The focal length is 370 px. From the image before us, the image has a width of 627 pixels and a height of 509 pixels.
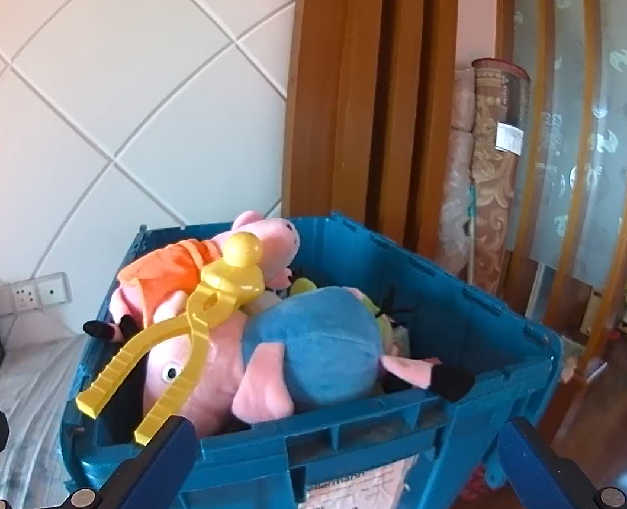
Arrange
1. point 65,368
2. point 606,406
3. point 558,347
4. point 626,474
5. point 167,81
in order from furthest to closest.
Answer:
point 606,406 > point 626,474 > point 167,81 > point 65,368 > point 558,347

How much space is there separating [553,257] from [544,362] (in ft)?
3.743

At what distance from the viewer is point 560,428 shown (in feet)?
3.416

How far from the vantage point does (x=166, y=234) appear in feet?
2.130

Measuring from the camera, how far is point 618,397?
5.372 feet

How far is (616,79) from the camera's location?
0.827 metres

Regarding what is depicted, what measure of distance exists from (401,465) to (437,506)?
0.143 m

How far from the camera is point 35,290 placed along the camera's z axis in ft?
2.365

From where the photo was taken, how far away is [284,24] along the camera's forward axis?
837 mm

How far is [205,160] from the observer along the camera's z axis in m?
0.865

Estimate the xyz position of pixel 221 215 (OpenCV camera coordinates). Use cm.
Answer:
(-23.7, -10.5, 92.4)

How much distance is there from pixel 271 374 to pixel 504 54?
153.5cm

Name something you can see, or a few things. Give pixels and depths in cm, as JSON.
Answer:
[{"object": "blue-clad plush", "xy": [320, 347], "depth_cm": 22.4}, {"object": "orange dress", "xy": [166, 276], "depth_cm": 28.0}, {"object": "blue plastic crate", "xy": [355, 459], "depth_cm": 20.7}]

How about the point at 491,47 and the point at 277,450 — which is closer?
the point at 277,450

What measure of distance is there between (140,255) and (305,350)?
1.248 ft

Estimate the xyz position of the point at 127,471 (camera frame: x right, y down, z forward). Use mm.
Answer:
(-49, 52, 72)

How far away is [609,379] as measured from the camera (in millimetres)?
1831

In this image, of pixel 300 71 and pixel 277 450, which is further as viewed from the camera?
pixel 300 71
